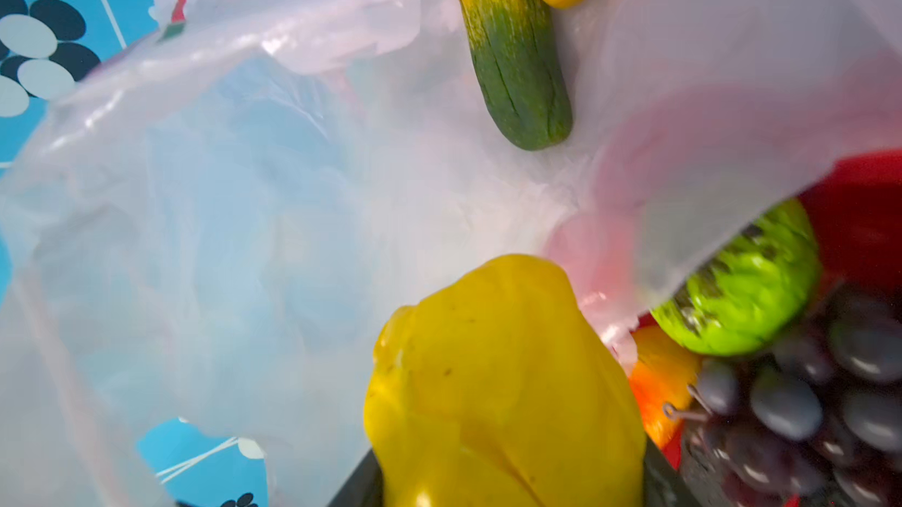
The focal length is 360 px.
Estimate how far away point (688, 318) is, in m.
0.13
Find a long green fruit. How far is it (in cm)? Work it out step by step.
Pixel: (519, 71)
Edge pixels: (476, 75), (558, 58)
Size in the image = √((558 - 476)² + (75 - 58)²) = 84 px
Physical size ≈ 4.5 cm
Distance = focal length · physical size / size in the image = 360 · 4.5 / 84 = 19.3 cm
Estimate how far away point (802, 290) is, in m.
0.12
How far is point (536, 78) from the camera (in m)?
0.19
